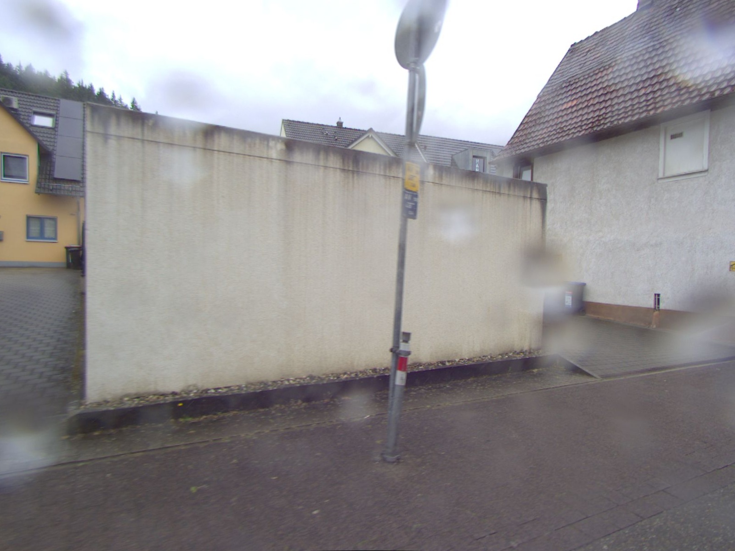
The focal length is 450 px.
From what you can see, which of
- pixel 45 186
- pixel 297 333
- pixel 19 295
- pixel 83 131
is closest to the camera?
pixel 83 131

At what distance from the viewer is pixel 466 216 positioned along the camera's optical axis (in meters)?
6.08

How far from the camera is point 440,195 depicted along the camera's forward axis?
229 inches

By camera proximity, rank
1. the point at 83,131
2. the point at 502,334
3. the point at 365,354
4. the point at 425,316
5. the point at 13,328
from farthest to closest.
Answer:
the point at 13,328 → the point at 502,334 → the point at 425,316 → the point at 365,354 → the point at 83,131

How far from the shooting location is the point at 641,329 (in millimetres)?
11211

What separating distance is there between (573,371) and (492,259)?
6.22ft

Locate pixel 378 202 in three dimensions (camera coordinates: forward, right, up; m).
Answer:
(5.28, 0.13, 0.81)

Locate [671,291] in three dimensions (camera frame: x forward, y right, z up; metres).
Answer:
(10.73, 7.25, -0.37)

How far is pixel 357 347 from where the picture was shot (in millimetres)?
5228

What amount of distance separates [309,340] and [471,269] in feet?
8.28

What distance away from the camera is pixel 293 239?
15.7 feet

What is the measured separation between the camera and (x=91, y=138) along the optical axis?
380 cm

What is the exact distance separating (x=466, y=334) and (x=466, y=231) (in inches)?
52.6

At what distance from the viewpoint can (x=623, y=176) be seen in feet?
39.0

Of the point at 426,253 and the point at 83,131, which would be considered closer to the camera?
the point at 83,131

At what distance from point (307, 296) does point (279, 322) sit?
0.41m

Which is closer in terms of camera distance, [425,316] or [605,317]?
[425,316]

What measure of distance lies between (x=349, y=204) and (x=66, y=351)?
4.35 meters

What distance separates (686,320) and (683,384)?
5.60m

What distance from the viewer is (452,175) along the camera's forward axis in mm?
5879

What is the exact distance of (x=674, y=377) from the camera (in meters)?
6.24

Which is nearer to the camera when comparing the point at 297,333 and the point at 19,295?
the point at 297,333

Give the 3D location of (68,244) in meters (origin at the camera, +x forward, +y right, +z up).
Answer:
(21.20, -13.94, 1.40)
